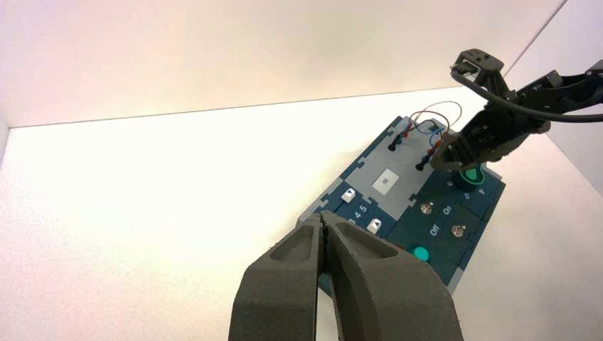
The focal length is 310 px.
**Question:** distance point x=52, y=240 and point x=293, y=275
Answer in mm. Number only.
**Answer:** 520

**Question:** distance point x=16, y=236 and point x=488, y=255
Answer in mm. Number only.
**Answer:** 748

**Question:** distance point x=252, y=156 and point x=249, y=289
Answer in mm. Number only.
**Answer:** 517

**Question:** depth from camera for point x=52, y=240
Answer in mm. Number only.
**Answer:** 447

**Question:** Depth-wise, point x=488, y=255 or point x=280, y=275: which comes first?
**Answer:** point x=280, y=275

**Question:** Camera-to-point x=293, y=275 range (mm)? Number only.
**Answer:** 79

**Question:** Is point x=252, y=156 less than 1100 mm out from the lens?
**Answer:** Yes.

